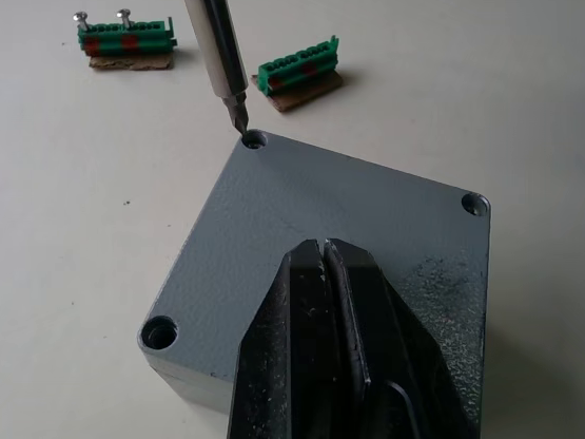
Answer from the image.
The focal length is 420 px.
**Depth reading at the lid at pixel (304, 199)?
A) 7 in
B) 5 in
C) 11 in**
B

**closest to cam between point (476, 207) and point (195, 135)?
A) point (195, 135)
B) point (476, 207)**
B

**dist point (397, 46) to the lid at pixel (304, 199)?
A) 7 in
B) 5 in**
A

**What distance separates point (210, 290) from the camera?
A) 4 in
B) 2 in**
A

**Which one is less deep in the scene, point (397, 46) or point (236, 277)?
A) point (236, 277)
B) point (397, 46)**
A

